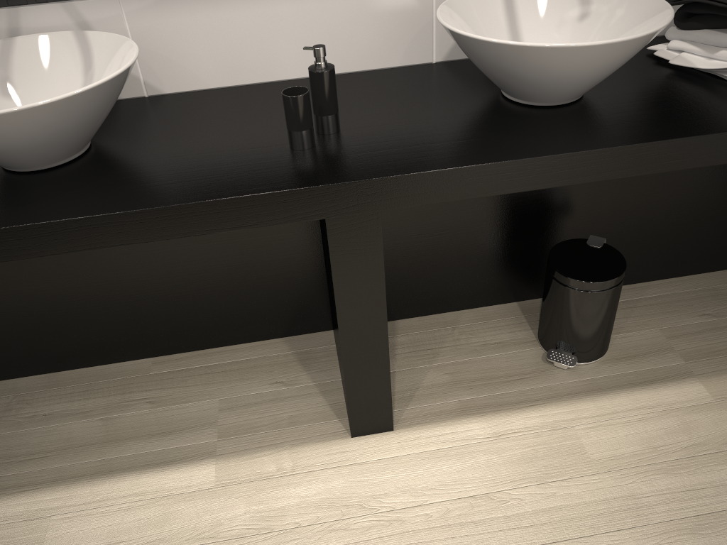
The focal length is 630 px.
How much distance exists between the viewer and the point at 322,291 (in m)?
2.11

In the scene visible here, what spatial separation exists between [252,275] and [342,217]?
721mm

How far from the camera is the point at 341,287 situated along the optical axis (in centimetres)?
151

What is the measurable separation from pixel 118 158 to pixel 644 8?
1355mm

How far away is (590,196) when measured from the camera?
205 centimetres

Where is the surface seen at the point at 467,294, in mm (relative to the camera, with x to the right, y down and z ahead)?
(366, 149, 2215)

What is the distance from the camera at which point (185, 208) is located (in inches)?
52.0

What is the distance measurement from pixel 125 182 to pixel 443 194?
711 mm

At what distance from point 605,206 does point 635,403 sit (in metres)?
0.64

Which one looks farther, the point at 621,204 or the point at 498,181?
the point at 621,204

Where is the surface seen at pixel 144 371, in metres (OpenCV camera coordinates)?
(-0.73, 0.40, 2.11)

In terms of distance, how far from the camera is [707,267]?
2321 mm

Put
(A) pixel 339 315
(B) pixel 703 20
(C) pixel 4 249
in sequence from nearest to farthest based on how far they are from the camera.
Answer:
(C) pixel 4 249
(A) pixel 339 315
(B) pixel 703 20

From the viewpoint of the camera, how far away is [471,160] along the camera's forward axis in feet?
4.55

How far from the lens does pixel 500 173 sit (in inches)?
54.7

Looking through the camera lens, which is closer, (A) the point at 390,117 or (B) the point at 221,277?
(A) the point at 390,117

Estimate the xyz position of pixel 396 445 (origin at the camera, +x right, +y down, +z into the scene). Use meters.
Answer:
(0.09, 0.55, 1.80)

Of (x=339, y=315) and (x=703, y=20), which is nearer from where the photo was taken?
(x=339, y=315)

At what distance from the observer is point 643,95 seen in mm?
1611

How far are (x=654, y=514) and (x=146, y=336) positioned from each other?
1592 mm

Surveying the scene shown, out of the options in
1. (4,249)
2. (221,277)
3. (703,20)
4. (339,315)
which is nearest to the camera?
(4,249)

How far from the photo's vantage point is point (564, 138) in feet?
4.73

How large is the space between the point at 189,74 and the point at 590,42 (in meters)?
1.10
